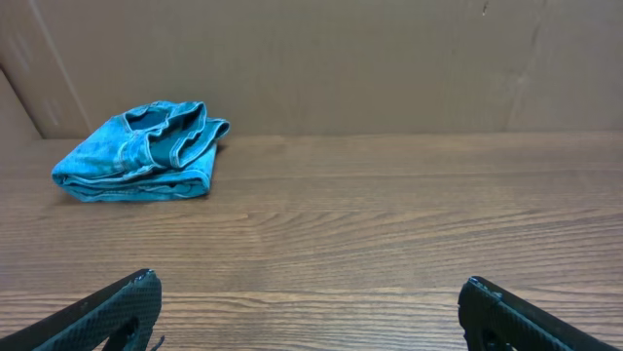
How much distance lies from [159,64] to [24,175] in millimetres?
279

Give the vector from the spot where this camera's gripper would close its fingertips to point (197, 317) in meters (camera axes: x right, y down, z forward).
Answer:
(-0.100, 0.089, 0.180)

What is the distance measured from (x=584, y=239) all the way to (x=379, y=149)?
0.302 metres

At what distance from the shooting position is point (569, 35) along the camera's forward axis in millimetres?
526

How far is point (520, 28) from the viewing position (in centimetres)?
51.9

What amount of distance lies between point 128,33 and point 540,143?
2.429 ft

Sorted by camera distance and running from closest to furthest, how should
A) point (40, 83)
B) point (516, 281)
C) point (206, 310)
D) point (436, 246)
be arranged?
point (206, 310), point (516, 281), point (436, 246), point (40, 83)

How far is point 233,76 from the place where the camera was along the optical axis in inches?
21.96

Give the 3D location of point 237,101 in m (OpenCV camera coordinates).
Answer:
(-0.140, -0.137, 0.583)

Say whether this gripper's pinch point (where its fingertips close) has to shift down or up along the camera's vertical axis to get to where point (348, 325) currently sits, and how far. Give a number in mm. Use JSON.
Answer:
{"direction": "down", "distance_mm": 91}

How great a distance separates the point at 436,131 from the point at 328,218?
0.343 meters

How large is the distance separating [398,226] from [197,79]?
1.401 feet

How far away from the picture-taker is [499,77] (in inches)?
22.07

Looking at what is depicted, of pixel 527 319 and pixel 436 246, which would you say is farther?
pixel 436 246

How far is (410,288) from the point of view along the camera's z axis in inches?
11.72

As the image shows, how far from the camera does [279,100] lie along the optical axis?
0.582m

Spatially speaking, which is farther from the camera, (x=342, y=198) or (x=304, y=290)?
(x=342, y=198)

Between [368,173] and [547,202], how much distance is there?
0.239m

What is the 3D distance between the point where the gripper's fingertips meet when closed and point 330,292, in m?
0.214

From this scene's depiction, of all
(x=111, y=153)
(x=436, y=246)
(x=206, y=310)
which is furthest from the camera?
(x=111, y=153)

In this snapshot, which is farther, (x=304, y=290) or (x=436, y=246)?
(x=436, y=246)

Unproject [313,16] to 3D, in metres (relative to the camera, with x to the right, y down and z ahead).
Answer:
(0.002, -0.257, 0.506)

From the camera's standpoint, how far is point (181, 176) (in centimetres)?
41.9

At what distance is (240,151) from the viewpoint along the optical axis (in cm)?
56.3

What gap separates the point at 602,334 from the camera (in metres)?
0.254

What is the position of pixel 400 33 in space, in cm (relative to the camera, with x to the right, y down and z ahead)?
(14.5, -23.6, 52.1)

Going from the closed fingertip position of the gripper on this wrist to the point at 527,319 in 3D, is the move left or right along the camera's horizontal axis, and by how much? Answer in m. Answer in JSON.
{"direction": "right", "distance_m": 0.047}
